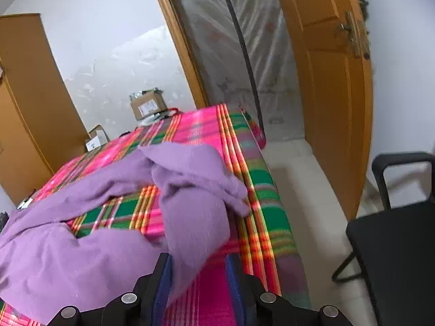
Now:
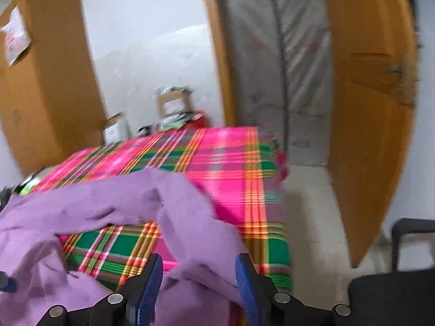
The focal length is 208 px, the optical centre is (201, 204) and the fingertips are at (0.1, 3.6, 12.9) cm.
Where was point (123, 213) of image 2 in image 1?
[121, 184]
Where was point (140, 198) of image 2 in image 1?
[135, 167]
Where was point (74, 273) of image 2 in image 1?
[85, 237]
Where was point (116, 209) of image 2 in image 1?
[114, 182]
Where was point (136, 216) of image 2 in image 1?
[133, 183]
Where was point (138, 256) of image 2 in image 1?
[141, 211]
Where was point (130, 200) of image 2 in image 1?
[125, 171]
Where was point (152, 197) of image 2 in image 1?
[145, 164]
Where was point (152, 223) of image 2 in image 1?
[149, 186]
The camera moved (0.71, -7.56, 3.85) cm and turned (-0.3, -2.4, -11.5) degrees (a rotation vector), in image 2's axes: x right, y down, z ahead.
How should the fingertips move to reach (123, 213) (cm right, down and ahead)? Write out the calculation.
Same point in image 1: (121, 184)
Lens distortion: too large to triangulate
Depth by eye ≈ 30.2 cm
Right of the camera ≈ -11.9 cm
Down from the camera ≈ 1.4 cm
Offset = (right, down, depth) - fingertips = (-11.9, 1.4, 30.2) - (0.1, 3.6, 12.9) = (-12.0, -2.2, 17.3) cm
Between the fingers? no
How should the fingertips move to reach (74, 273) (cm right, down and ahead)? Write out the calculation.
Same point in image 1: (85, 237)
Lens distortion: too large to triangulate
Depth by eye ≈ 21.8 cm
Right of the camera ≈ -16.0 cm
Down from the camera ≈ 8.8 cm
Offset = (right, down, depth) - fingertips = (-16.0, 8.8, 21.8) - (0.1, 3.6, 12.9) = (-16.1, 5.2, 8.9) cm
Between the fingers? no
